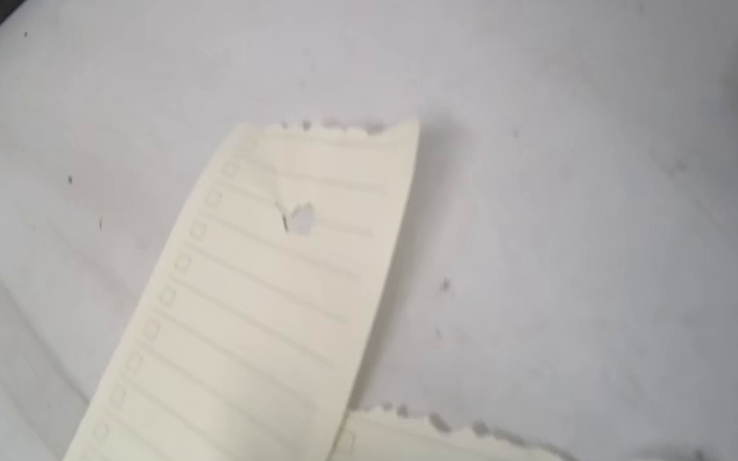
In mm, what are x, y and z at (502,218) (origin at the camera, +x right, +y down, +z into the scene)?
(28, -2, 129)

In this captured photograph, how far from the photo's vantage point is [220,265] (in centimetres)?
14.6

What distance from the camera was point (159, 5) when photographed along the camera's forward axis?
20.1 centimetres

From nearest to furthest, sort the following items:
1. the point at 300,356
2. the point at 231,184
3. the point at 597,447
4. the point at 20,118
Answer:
the point at 597,447, the point at 300,356, the point at 231,184, the point at 20,118

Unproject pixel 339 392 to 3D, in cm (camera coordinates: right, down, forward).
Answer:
(-0.8, 3.5, 12.3)

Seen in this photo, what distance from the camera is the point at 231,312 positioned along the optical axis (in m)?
0.139

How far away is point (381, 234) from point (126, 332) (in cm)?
8.1

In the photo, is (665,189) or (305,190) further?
(305,190)

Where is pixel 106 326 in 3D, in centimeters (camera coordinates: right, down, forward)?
(-8.2, 2.8, 15.0)

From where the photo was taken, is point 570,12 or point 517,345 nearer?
point 517,345

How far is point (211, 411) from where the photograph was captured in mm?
130

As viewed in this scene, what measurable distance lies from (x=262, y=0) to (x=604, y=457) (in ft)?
0.515

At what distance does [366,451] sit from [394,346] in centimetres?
2.2

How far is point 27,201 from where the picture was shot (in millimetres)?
185

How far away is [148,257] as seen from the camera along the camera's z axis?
15.5 cm

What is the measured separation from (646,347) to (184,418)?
104 mm

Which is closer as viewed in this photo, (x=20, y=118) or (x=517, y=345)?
(x=517, y=345)

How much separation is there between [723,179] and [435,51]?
69 mm

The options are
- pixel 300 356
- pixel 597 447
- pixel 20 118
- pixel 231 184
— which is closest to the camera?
pixel 597 447

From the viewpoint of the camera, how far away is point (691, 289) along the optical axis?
0.114 m

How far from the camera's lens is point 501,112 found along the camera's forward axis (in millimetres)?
139

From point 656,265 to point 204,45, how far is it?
14.8 cm

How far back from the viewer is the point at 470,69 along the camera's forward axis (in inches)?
5.74
